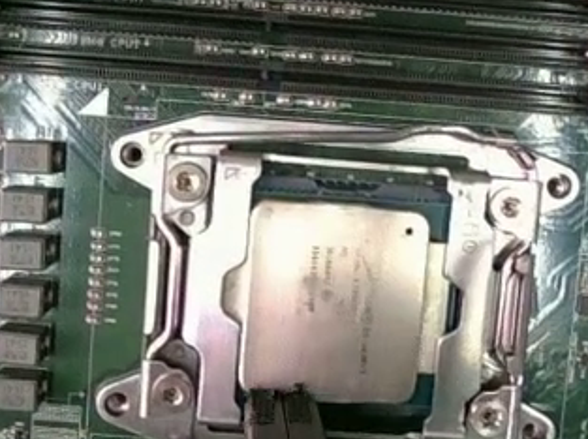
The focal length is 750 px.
The estimated depth of pixel (121, 218) from the camera is 165 millimetres.
Pixel (218, 130) sits 163 millimetres from the camera.
Going straight from pixel (62, 152) to the cpu located at (329, 289) covers 66 millimetres.
The vector from pixel (305, 169) to pixel (230, 349) has a length of 42 millimetres.
Pixel (508, 111) has a depth from the camera of 167 millimetres.
From where the picture was taken, the cpu located at (329, 289) is about 162 millimetres away.
